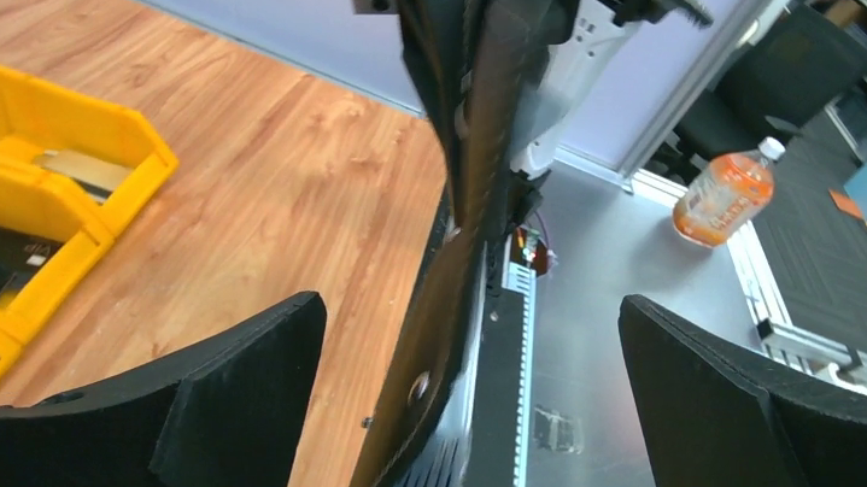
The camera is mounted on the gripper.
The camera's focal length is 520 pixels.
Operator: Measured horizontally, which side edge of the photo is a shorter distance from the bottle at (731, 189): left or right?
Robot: Right
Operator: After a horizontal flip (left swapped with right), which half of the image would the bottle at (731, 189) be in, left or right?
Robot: Left
